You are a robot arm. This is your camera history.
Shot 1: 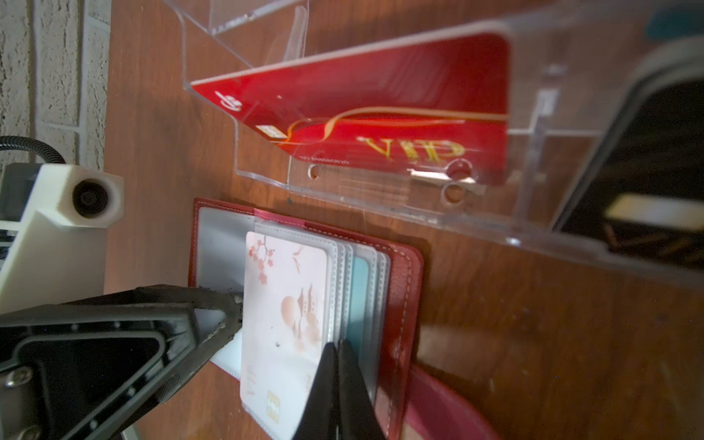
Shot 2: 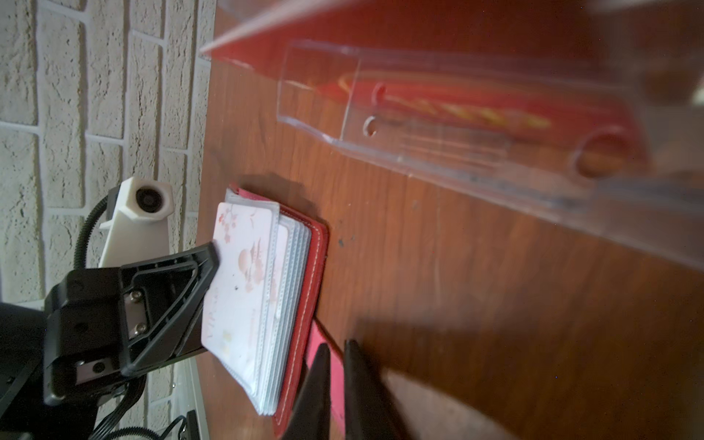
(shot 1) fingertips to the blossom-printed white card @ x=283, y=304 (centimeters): 3.0
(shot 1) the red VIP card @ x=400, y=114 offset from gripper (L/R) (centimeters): right: 1.5
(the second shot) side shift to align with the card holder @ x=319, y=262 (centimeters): left: 0.7
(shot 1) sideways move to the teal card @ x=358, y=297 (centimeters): right: 0.9
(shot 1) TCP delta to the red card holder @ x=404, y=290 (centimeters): right: 2.6, then up: 2.2, then forward: 1.0
